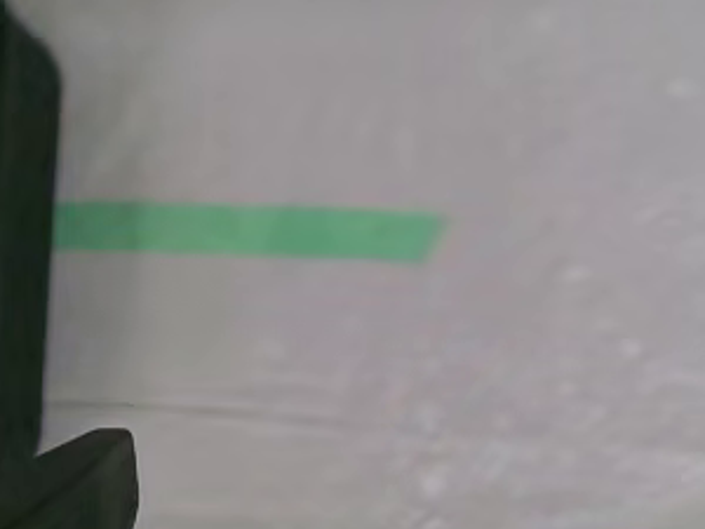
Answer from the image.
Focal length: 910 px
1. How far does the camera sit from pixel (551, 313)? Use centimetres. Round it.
It's roughly 34 centimetres from the lens.
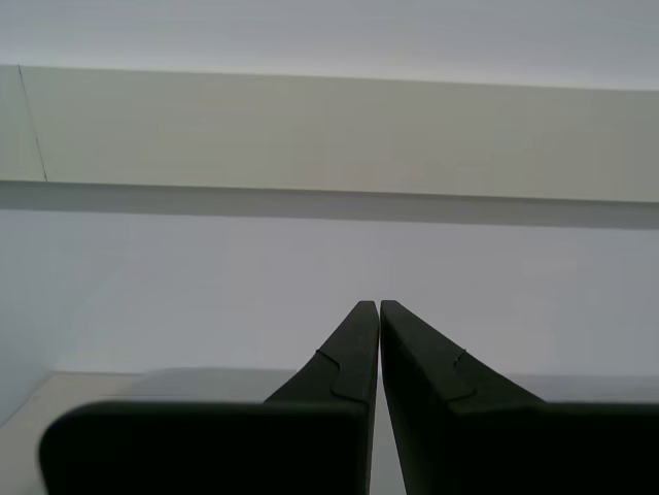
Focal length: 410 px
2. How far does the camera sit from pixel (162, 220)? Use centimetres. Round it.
It's roughly 51 centimetres from the lens.
